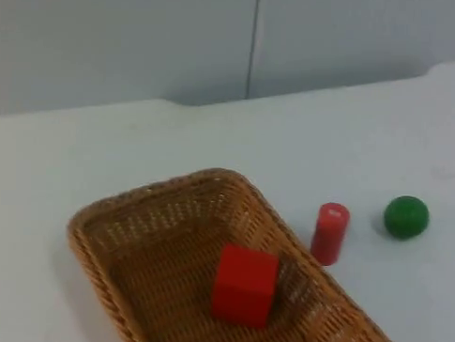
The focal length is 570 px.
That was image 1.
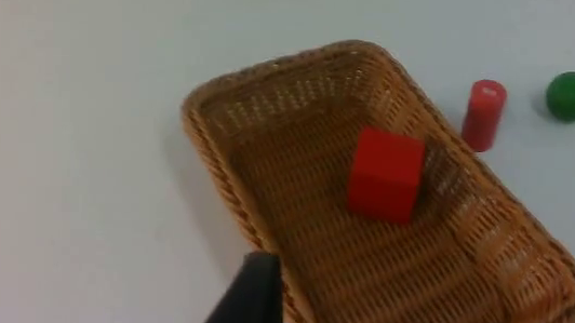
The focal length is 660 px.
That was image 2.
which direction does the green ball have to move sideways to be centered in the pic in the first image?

left

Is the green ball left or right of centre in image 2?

right

